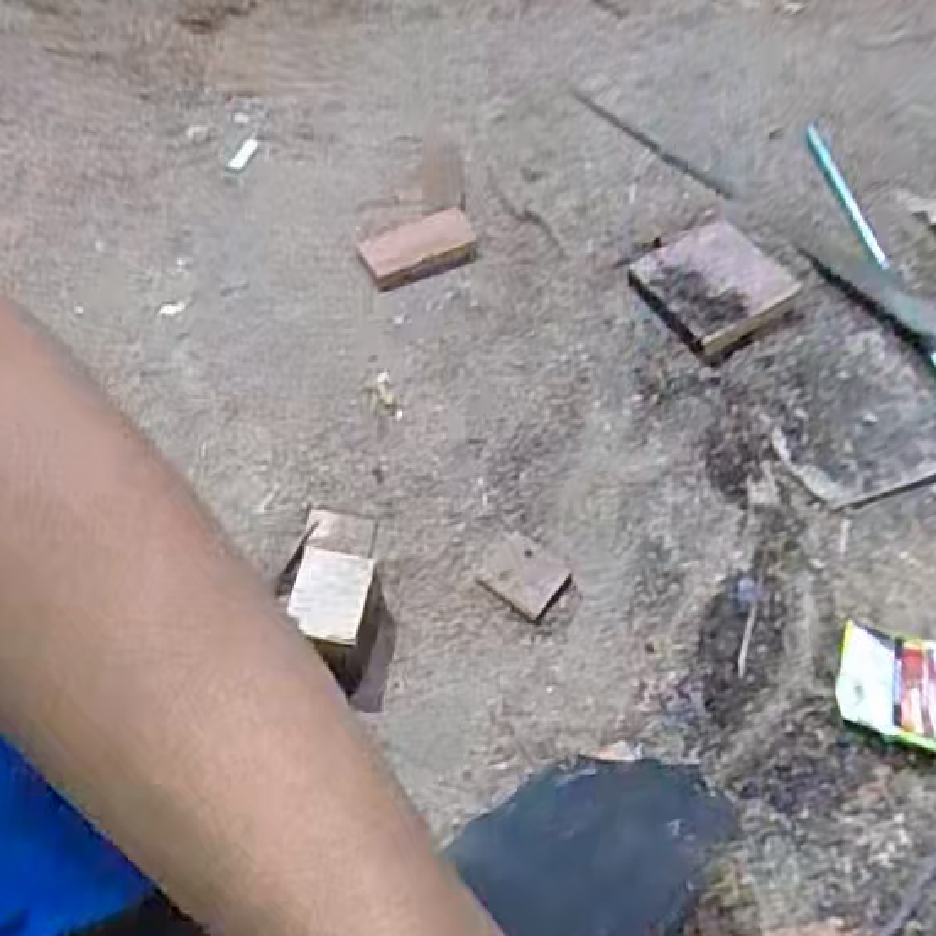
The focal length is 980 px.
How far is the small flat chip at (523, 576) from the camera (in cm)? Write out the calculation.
Edge pixels: (489, 547), (557, 599)
True span ≈ 4.5 cm
Span in pixels = √((557 - 489)² + (599 - 547)²) = 86 px
Distance = focal length × true span / span in pixels = 980 × 4.5 / 86 = 51.3 cm
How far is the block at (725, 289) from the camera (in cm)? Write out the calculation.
Edge pixels: (673, 238), (759, 330)
True span ≈ 8.0 cm
Span in pixels = √((759 - 673)² + (330 - 238)²) = 126 px
Distance = focal length × true span / span in pixels = 980 × 8.0 / 126 = 62.2 cm
